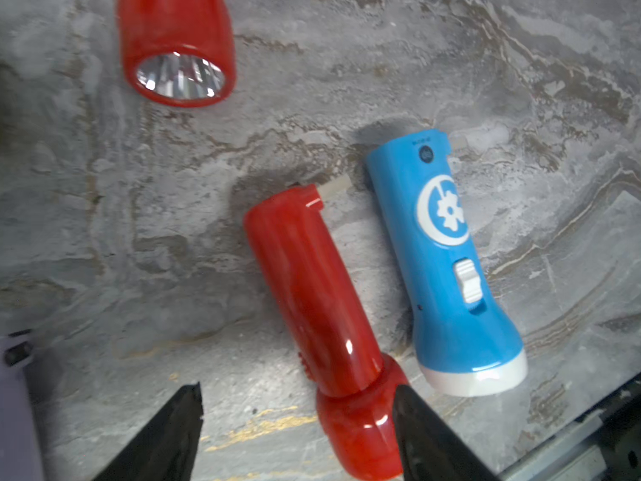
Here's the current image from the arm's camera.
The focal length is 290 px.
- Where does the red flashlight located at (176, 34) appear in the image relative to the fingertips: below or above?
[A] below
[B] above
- B
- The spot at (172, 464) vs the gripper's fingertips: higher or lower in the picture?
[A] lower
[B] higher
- A
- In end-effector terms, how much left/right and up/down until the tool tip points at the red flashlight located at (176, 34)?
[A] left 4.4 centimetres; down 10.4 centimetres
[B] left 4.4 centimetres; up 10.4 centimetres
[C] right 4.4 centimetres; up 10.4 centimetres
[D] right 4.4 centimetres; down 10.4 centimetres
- B
